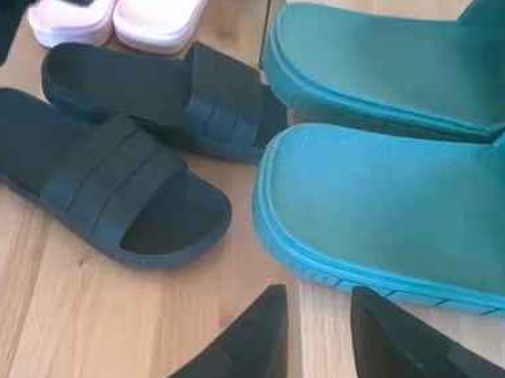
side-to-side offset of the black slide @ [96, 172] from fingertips Left by 14.8 cm
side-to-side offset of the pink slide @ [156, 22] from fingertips Left by 14.6 cm
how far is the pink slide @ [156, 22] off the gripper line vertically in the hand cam Up by 10.9 cm
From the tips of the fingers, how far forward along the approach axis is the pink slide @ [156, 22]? Approx. 40.7 cm
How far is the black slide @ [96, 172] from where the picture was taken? Approx. 31.6 cm
